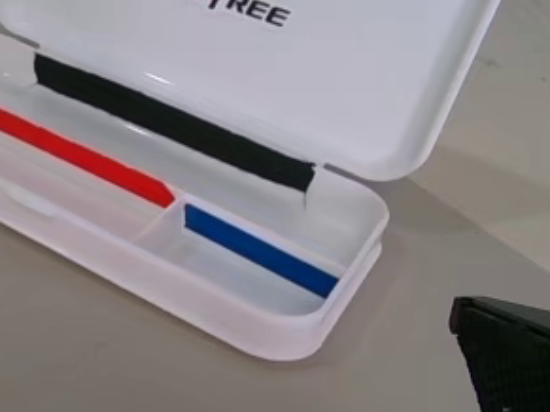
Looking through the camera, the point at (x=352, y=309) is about twenty-five centimetres away.
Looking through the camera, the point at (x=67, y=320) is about twenty-three centimetres away.
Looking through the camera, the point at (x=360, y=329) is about twenty-five centimetres away.
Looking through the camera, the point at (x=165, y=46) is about twenty-eight centimetres away.
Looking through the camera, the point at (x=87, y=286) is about twenty-four centimetres away.
